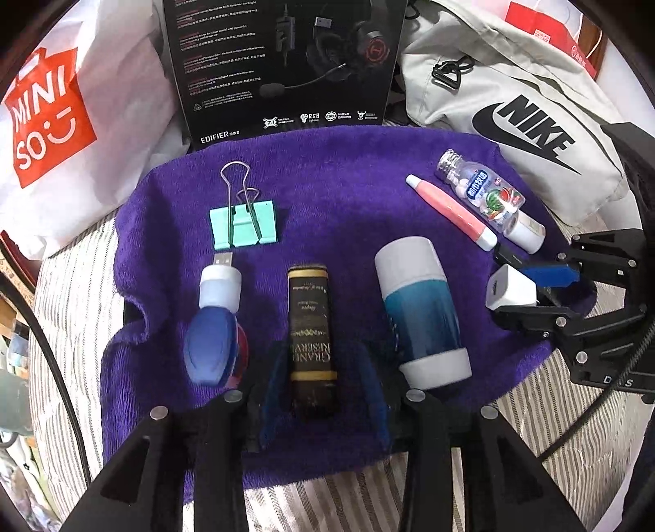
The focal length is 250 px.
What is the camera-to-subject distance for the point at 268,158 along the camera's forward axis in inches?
6.72

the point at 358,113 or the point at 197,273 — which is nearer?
the point at 197,273

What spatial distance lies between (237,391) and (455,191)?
215 mm

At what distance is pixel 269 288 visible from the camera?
14.3 cm

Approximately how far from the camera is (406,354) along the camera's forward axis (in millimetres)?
106

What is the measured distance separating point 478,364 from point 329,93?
10.25 inches

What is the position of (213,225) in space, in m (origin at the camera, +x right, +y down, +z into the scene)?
(-0.070, -0.037, 0.145)

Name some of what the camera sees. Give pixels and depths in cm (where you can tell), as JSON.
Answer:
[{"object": "black Grand Reserve tube", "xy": [310, 327], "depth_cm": 12.4}, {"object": "teal-and-white bottle", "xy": [421, 310], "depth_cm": 10.7}, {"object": "blue-and-white USB light", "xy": [216, 315], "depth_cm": 10.1}, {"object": "candy bottle", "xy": [486, 196], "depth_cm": 16.5}, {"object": "green binder clip", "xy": [243, 223], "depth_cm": 14.7}, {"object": "grey Nike bag", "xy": [523, 110]}]

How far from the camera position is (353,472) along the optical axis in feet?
0.342

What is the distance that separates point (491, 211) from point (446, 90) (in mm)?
147

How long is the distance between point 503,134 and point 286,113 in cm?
22.8

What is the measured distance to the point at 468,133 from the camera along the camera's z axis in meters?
0.197

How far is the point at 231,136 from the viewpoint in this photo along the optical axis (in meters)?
0.205

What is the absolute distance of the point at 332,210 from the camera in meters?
0.172

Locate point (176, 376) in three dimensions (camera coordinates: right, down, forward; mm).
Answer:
(-78, 49, 111)

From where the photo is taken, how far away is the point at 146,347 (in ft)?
0.323

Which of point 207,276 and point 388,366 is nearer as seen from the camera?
point 388,366

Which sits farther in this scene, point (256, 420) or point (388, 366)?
point (388, 366)
